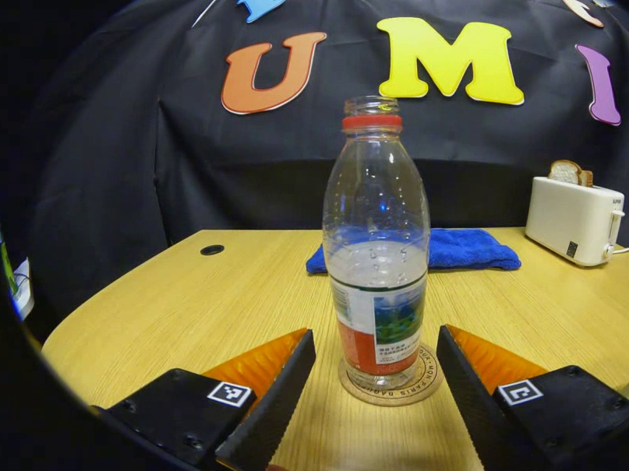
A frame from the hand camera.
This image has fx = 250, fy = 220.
The depth of the toaster at (574, 219) is 228 mm.
The depth of pixel (367, 170) is 106 mm.
The depth of the blue cloth at (456, 249) is 336 mm.
